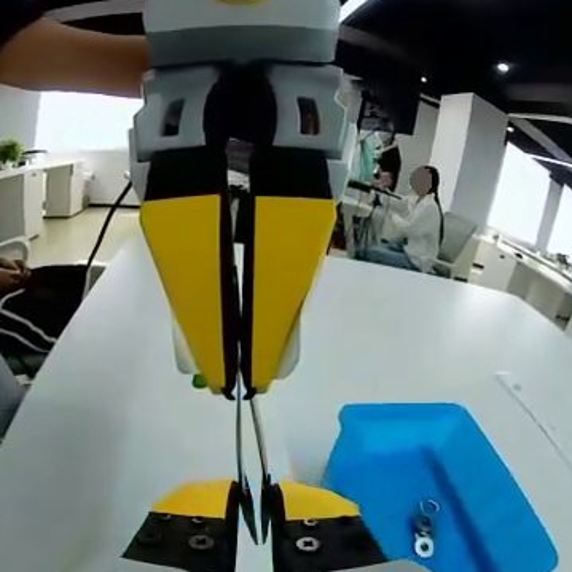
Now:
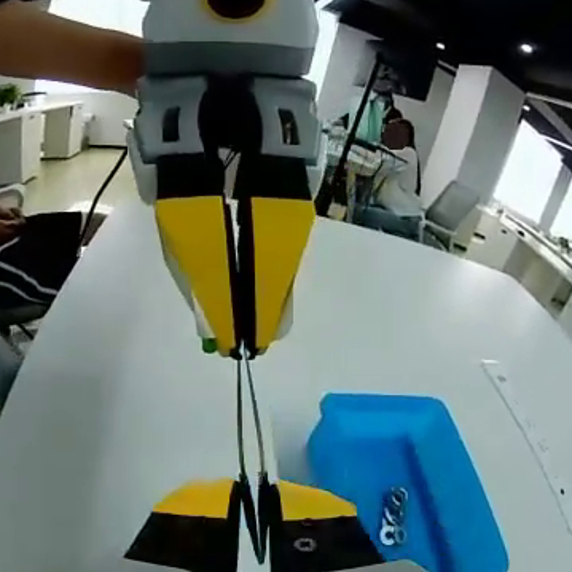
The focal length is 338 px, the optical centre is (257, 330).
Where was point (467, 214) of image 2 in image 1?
[465, 245]
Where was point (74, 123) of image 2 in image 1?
[74, 181]
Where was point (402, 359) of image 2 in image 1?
[416, 377]
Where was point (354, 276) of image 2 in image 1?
[359, 305]
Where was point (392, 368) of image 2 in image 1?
[407, 386]
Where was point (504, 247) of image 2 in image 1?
[504, 273]
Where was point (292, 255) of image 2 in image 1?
moved
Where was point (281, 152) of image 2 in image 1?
moved
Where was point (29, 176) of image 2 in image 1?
[32, 234]
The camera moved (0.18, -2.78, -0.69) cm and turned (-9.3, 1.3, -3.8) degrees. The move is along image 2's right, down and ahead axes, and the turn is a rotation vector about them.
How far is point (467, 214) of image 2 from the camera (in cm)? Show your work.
In image 1: (465, 245)
Lens distortion: too large to triangulate
Depth by eye ≈ 176.1 cm
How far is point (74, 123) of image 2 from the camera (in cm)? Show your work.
In image 1: (74, 181)
Lens distortion: too large to triangulate
Depth by eye ≈ 288.4 cm
